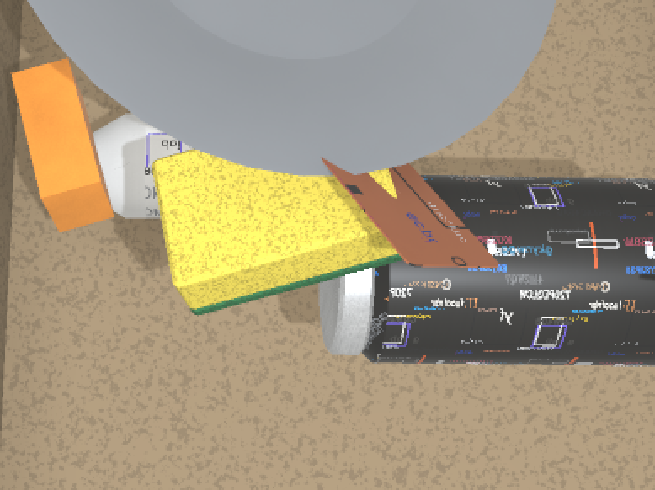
Q: How far is the jar at (546,288) to point (39,63)?
[a] 30.6 centimetres [b] 76.7 centimetres [c] 48.4 centimetres
A: a
Q: Estimate the distance between the camera and the block at (61,145).
[a] 132.6 centimetres [b] 48.0 centimetres [c] 220.3 centimetres [d] 79.8 centimetres
A: b
Q: Tell me the distance from the camera to point (588,378).
[a] 40.6 centimetres [b] 57.2 centimetres
A: b
